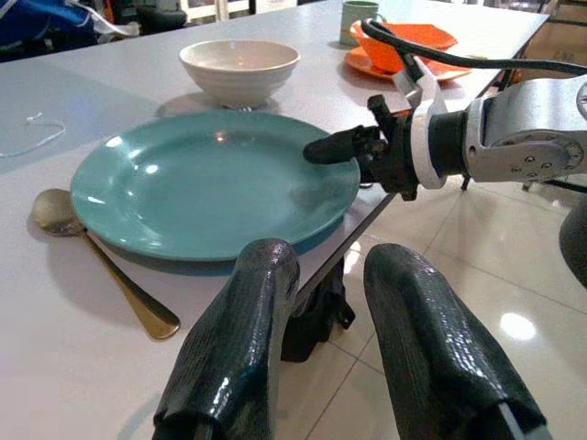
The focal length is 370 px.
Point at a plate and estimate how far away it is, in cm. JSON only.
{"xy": [188, 188], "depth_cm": 31.9}
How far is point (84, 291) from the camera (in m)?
0.240
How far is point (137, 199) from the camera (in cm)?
30.4
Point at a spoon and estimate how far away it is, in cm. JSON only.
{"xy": [53, 214], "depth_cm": 28.1}
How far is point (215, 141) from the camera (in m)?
0.373
